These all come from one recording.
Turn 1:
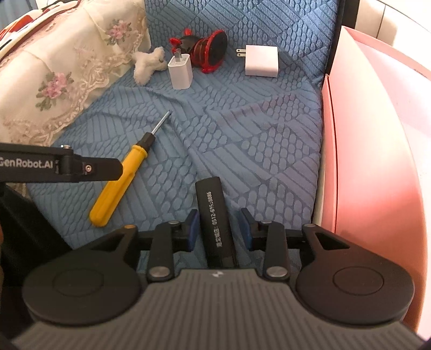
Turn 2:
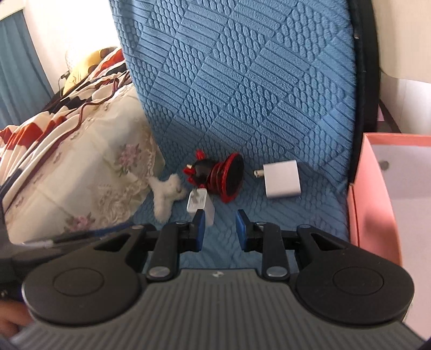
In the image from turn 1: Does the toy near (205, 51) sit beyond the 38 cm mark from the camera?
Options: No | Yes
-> No
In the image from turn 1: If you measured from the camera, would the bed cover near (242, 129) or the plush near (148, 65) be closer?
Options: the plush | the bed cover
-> the bed cover
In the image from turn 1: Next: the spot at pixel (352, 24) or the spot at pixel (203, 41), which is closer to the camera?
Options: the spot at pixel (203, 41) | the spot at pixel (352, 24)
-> the spot at pixel (352, 24)
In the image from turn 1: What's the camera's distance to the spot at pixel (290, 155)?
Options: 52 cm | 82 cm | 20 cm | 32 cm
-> 20 cm
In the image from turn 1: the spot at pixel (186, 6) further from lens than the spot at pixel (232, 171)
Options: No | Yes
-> Yes
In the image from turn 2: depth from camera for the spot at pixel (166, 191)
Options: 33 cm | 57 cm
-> 33 cm
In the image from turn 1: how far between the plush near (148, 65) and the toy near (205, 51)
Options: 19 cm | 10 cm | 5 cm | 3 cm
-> 10 cm
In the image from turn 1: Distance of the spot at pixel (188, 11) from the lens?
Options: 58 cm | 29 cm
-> 29 cm
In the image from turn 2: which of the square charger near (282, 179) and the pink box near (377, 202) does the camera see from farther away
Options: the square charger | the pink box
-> the square charger
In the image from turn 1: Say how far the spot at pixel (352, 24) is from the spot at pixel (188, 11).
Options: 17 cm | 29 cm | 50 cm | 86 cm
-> 29 cm
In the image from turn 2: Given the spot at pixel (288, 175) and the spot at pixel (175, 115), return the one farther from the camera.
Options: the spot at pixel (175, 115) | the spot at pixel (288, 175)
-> the spot at pixel (175, 115)
